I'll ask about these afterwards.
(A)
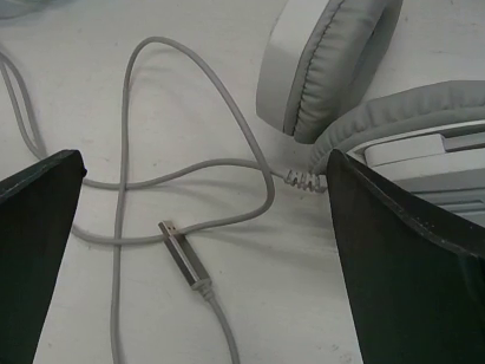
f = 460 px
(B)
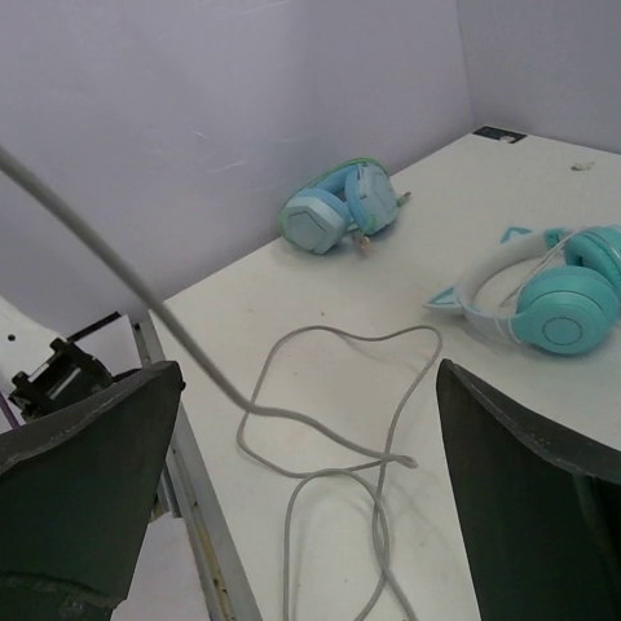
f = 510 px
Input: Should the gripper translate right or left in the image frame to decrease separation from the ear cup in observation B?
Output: Right
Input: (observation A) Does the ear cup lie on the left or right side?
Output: Right
